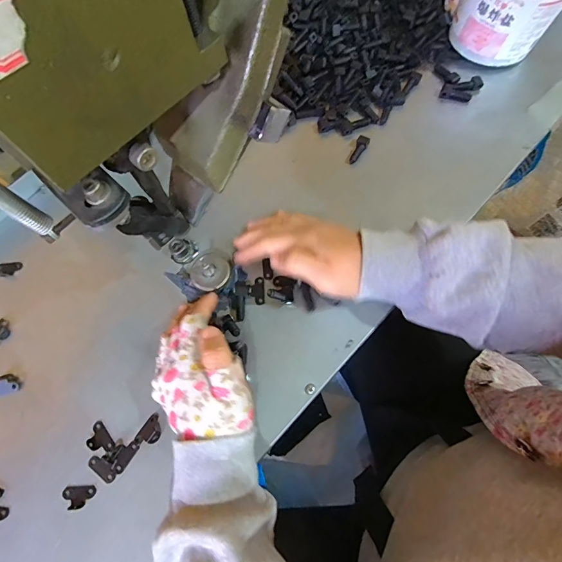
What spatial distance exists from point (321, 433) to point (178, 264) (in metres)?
0.633

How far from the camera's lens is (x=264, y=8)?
0.533 ft

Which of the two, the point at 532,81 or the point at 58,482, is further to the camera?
the point at 532,81

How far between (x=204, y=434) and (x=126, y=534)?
135 millimetres

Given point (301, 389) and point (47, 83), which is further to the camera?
point (301, 389)

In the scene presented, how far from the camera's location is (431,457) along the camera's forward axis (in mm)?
369

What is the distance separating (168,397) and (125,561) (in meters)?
0.147

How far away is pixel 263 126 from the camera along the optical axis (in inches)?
7.92

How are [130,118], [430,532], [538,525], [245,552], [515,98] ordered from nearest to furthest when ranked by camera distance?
[130,118] → [538,525] → [245,552] → [430,532] → [515,98]

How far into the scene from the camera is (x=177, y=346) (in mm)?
304

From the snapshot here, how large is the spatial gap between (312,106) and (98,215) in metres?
0.344

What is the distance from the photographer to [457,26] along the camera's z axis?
444mm

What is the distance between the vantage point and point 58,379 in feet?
1.170

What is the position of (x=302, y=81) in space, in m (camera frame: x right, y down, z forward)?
(0.027, -0.245, 0.449)

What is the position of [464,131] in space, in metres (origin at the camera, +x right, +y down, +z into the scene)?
(0.220, -0.179, 0.436)

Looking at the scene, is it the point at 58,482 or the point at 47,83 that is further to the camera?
the point at 58,482

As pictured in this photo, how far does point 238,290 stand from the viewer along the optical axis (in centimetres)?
36.3

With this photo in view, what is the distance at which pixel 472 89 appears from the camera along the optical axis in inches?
17.25

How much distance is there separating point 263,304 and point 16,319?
26.2 centimetres

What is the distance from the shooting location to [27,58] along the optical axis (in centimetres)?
10.9

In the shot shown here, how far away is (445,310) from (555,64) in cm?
39.5

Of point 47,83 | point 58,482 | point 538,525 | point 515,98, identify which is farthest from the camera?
point 515,98

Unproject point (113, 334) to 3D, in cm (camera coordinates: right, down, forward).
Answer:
(-17.0, 5.4, 37.0)
